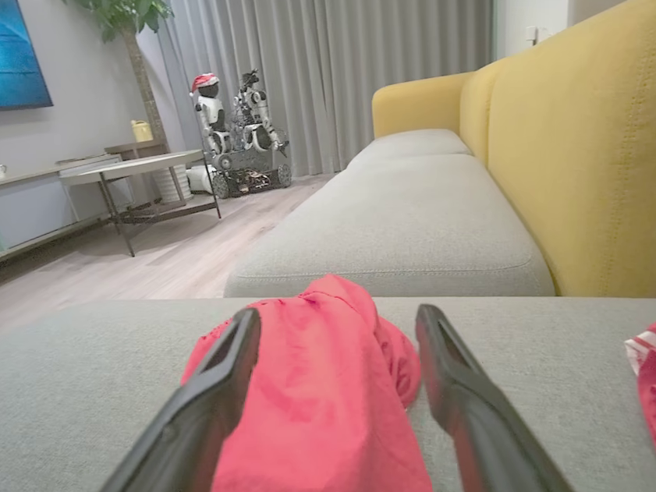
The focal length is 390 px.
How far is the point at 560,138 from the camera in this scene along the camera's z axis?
1.982ft

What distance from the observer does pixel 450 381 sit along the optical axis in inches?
3.01

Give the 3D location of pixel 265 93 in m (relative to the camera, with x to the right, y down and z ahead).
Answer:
(-0.527, -1.277, 3.418)

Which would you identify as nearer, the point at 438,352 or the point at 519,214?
the point at 438,352

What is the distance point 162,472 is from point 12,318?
194.0 centimetres

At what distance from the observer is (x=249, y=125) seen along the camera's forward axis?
3448 millimetres

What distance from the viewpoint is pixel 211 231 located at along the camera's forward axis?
93.07 inches

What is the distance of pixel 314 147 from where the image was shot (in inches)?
150.06

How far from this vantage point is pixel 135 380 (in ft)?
1.106

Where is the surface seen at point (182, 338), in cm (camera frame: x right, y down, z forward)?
(-15.4, 9.9, 40.3)

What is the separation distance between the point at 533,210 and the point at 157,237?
2202 mm

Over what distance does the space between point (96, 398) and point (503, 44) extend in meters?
3.180

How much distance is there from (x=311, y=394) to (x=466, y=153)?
5.308 ft

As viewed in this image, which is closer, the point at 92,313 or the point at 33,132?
the point at 92,313

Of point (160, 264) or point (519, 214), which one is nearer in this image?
point (519, 214)

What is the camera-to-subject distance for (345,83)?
356.2 centimetres

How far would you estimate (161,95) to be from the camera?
3.657m

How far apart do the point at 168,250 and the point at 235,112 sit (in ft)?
6.138

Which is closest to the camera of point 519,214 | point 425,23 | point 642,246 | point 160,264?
point 642,246

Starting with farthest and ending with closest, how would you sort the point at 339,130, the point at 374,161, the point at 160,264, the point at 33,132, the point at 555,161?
the point at 339,130 > the point at 33,132 > the point at 160,264 > the point at 374,161 > the point at 555,161

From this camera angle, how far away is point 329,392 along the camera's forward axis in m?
0.194

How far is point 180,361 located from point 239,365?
0.307 m

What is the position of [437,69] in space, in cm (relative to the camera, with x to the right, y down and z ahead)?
(91.6, -145.9, 335.4)
